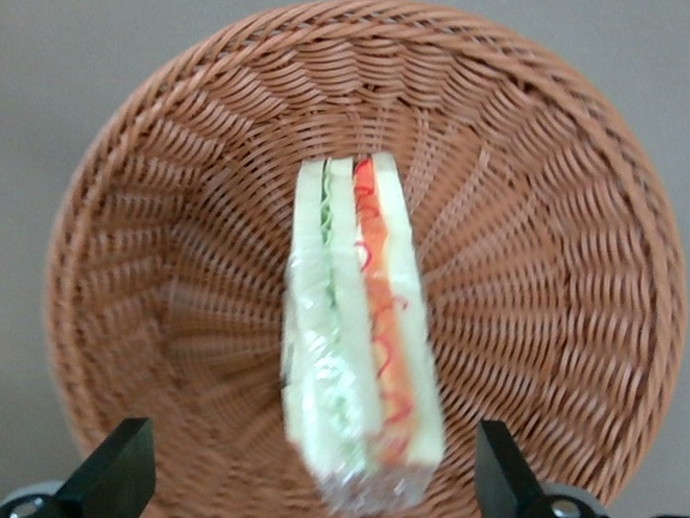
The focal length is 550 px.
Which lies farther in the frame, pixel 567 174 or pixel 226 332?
pixel 226 332

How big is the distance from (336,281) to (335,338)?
2.5cm

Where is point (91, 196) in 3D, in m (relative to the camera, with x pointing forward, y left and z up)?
(0.241, 0.111, 0.027)

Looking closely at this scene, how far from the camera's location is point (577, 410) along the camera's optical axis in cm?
27.9

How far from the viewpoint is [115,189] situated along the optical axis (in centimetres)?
24.8

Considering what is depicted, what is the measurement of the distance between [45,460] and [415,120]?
0.962 ft

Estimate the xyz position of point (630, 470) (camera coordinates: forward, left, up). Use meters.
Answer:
(0.258, -0.136, -0.101)

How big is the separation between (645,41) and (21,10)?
1.053 feet

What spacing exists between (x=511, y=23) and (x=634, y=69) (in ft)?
0.222

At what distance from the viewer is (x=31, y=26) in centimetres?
28.6

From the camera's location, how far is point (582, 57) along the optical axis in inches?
10.79

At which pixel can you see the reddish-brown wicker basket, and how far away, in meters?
(538, 260), 0.283 meters

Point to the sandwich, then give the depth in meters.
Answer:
(359, 336), 0.201 meters

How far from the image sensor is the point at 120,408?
27.5cm

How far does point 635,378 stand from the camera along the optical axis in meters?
0.255

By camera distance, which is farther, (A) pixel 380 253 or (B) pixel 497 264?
(B) pixel 497 264

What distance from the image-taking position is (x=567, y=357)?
0.289 m

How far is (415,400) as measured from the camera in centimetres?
18.9

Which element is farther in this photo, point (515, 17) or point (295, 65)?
point (515, 17)
